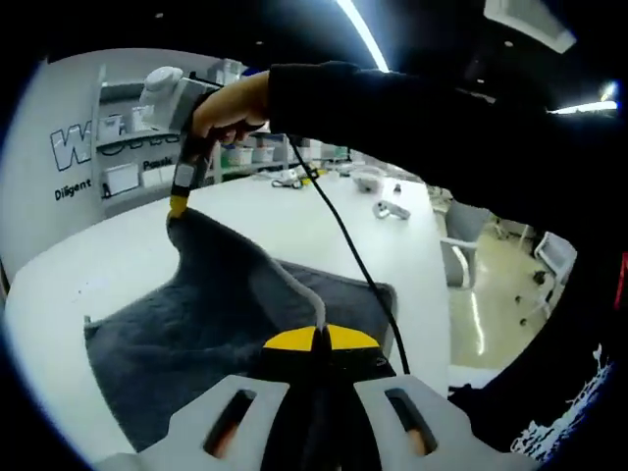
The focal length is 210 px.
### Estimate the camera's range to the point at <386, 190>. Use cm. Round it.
110cm

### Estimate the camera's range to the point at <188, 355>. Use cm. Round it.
17cm

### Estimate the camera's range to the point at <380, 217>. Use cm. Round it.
66cm

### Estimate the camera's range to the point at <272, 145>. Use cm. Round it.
383cm

